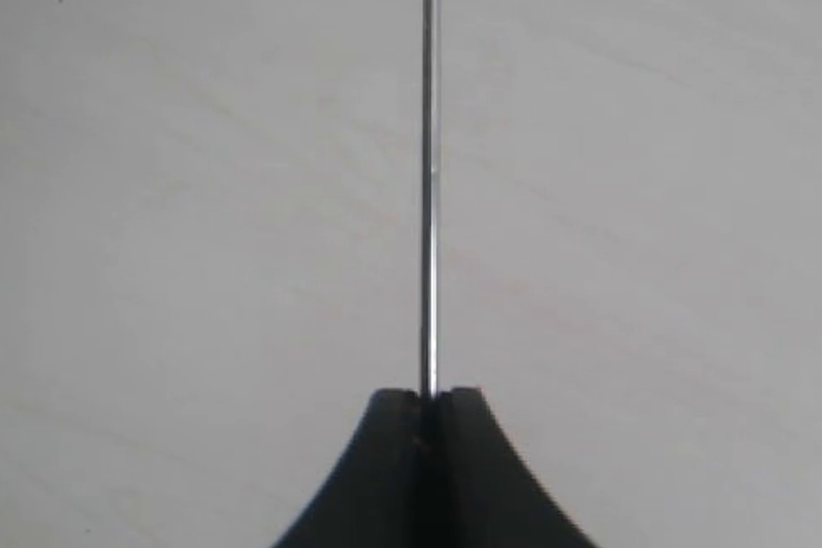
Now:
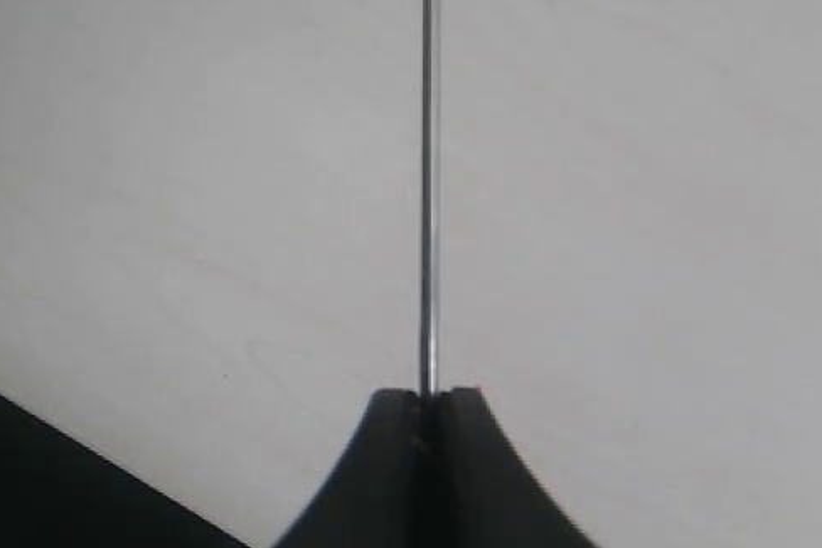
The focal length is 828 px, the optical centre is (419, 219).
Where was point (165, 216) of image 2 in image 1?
[19, 373]
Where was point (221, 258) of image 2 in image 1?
[78, 410]
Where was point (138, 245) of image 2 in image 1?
out of view
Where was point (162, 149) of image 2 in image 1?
[13, 305]
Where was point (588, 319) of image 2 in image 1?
hidden
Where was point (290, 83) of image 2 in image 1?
[140, 231]
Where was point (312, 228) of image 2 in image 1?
[170, 370]
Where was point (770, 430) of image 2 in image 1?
[620, 520]
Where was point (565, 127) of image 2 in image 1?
[404, 251]
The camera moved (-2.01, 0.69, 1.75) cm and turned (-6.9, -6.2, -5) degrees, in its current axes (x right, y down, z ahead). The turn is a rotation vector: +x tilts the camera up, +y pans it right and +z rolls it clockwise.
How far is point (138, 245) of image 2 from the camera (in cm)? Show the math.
In image 1: out of view, so can't triangulate
Estimated depth: about 28.2 cm
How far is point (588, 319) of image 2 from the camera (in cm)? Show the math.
In image 1: hidden, so can't triangulate
Estimated depth: about 26.3 cm
